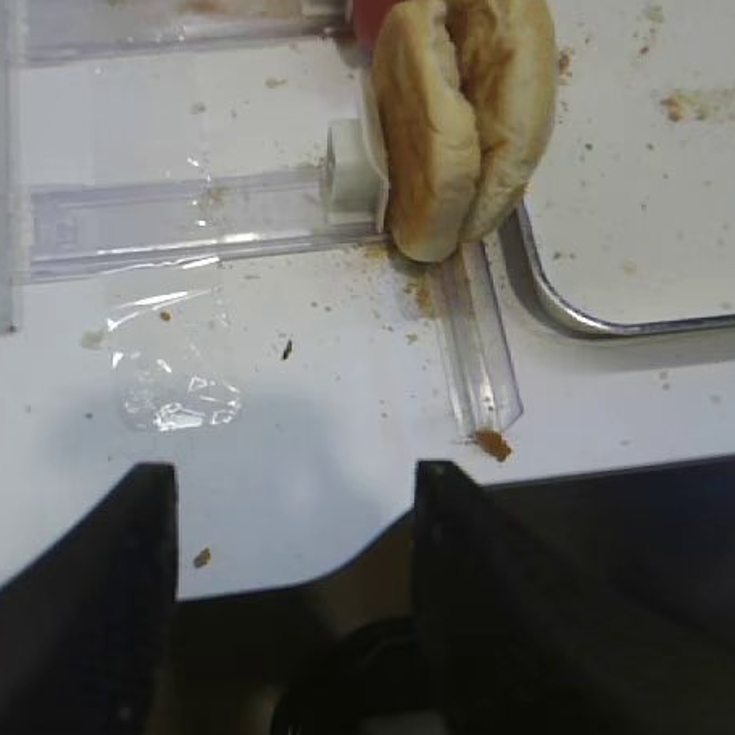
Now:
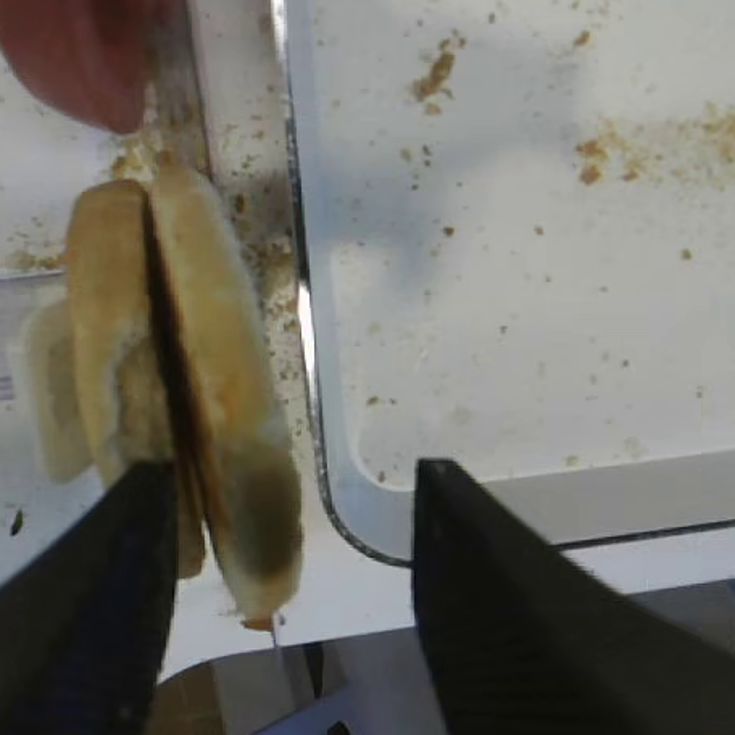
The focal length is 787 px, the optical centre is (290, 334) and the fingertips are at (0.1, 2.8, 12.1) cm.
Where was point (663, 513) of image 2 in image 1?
out of view
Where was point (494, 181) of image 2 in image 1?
[611, 119]
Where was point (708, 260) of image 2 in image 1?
out of view
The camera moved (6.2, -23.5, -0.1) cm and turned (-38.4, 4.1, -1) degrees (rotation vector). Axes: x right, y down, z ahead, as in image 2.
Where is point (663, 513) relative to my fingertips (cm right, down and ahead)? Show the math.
Same point in image 1: out of view, so can't triangulate
Depth by eye ≈ 22.7 cm
Right of the camera ≈ 10.6 cm
Down from the camera ≈ 5.1 cm
Offset = (right, down, depth) − fingertips = (10.6, 5.1, 22.7) − (0.1, 2.8, 12.1) = (10.5, 2.3, 10.6) cm
Between the fingers? no
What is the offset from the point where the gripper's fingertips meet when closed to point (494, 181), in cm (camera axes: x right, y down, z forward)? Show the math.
Same point in image 1: (611, 119)
Lens distortion: small
With the camera's turn undone = (611, 119) rotated by (38.4, -4.1, 1) degrees = (728, -695)
Parallax in y = -695 − 181 = -876 px
Pixels from centre = -695 − 334 = -1029 px
Depth = (focal length × move down − pixels from centre × move ahead) / parallax = (787 × (-23.5) − (-1029) × (-0.1)) / (-876) = (-18494.5 − 102.9) / (-876) = -18597.4 / (-876) = 21.2 cm
Right of the camera = (x − centre x) × depth / focal length = (494 − 290) × 21.2 / 787 = 5.5 cm
Down from the camera = (y − centre y) × depth / focal length = (181 − 334) × 21.2 / 787 = -4.1 cm
Offset = (right, down, depth) − fingertips = (5.5, -4.1, 21.2) − (0.1, 2.8, 12.1) = (5.4, -6.9, 9.1) cm
Between the fingers? no
